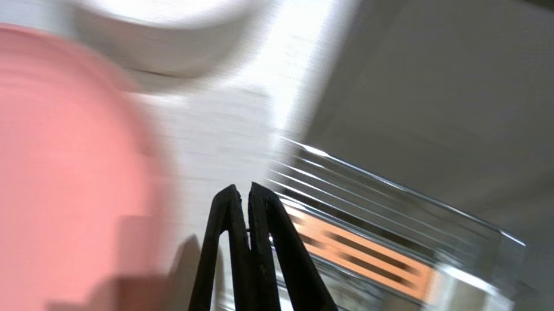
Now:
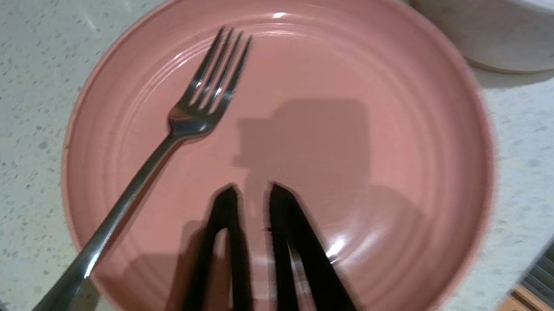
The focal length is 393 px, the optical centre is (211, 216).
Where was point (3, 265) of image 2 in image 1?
out of view
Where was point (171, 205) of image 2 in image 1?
out of view
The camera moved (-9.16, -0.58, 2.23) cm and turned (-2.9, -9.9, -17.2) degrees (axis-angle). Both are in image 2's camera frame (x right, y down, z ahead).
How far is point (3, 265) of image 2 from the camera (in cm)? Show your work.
Same point in image 1: out of view, so can't triangulate
Estimated depth ≈ 21.0 cm
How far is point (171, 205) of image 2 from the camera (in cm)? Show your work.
Same point in image 1: out of view, so can't triangulate
Estimated depth ≈ 19.8 cm
